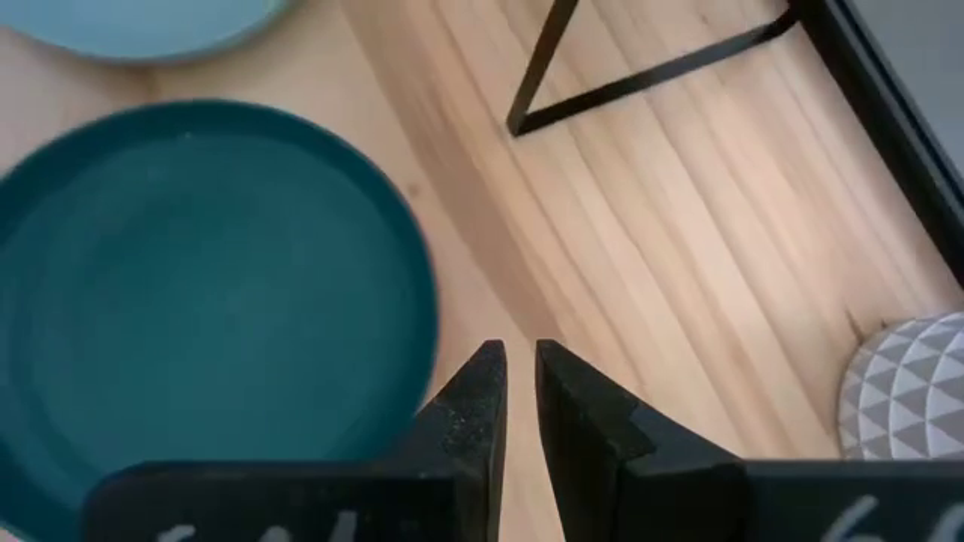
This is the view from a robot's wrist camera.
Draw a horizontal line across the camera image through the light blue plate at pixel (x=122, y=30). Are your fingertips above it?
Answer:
no
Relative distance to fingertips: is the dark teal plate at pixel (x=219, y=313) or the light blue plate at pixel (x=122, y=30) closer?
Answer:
the dark teal plate
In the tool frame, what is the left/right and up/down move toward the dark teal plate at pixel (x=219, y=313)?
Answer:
5.3 inches left; 1.7 inches down
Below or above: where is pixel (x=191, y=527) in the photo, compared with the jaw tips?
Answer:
below
